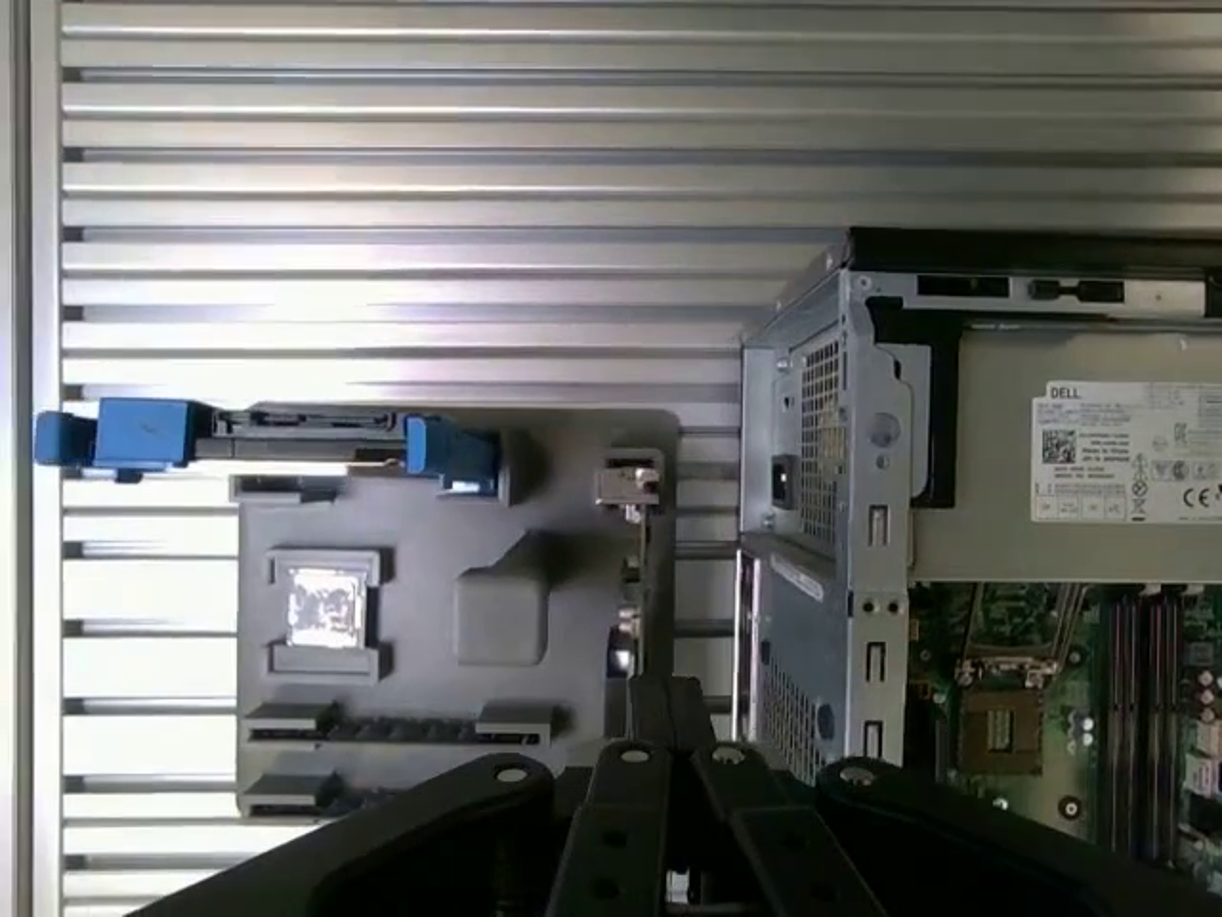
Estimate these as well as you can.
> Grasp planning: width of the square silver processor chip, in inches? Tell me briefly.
It measures about 1.4 inches.
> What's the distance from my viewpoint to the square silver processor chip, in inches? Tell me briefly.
I'd say 14.2 inches.
